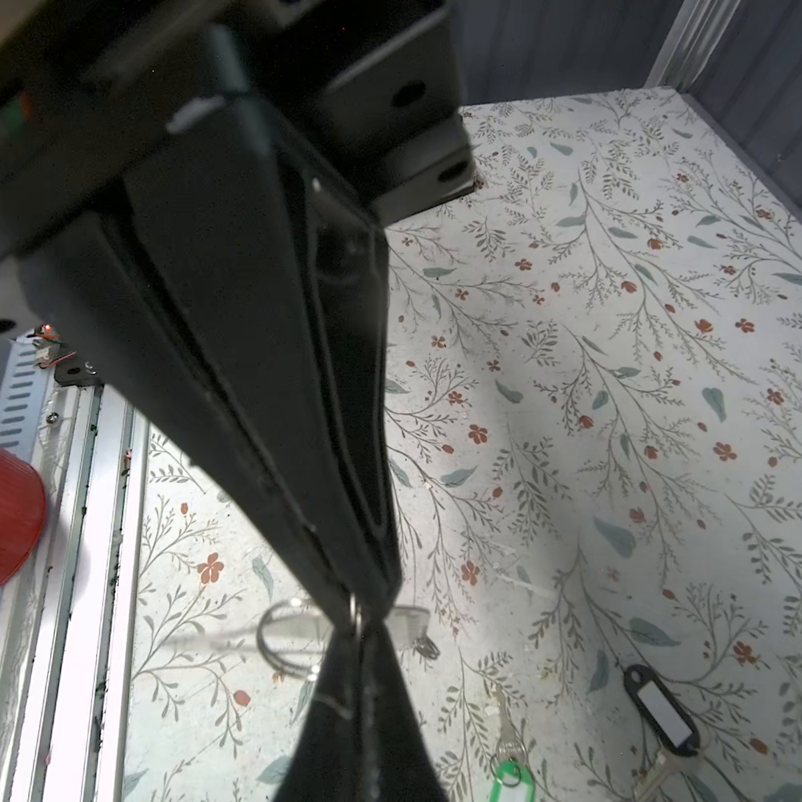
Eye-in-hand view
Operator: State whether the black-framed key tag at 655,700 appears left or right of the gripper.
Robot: right
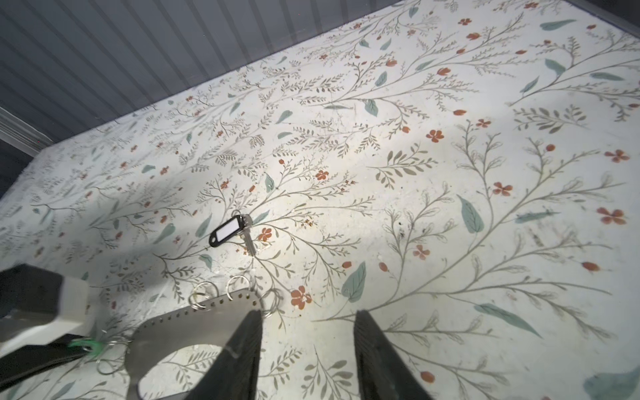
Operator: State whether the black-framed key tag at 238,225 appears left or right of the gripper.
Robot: left
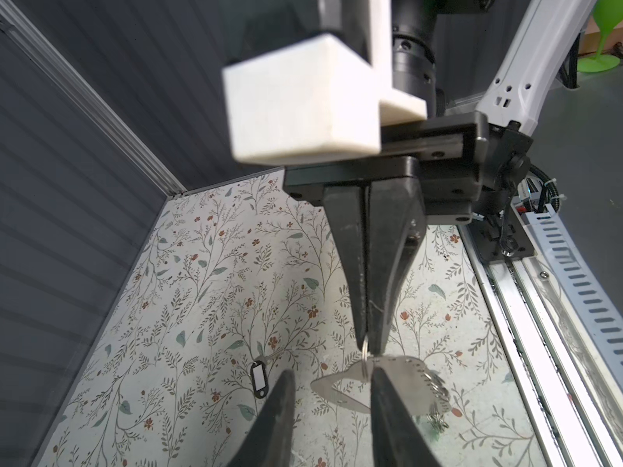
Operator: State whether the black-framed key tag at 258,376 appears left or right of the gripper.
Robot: left
